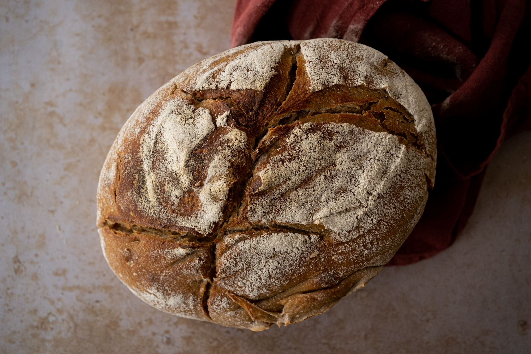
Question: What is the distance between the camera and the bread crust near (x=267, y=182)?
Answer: approx. 10.0 inches

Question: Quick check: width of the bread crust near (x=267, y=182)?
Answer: approx. 7.5 inches

